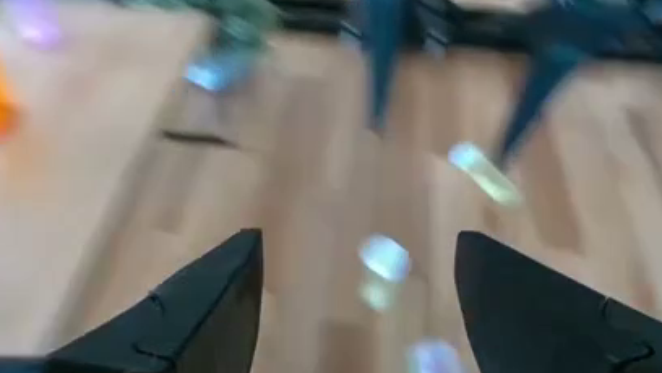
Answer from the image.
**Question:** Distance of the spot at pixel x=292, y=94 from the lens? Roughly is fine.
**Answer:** About 59 cm

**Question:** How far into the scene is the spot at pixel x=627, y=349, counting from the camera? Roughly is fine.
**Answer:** About 6 cm

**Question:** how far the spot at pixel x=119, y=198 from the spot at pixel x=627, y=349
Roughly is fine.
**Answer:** About 28 cm

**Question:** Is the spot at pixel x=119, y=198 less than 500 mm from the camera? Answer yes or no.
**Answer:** Yes

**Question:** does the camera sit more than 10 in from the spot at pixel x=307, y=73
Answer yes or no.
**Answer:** Yes

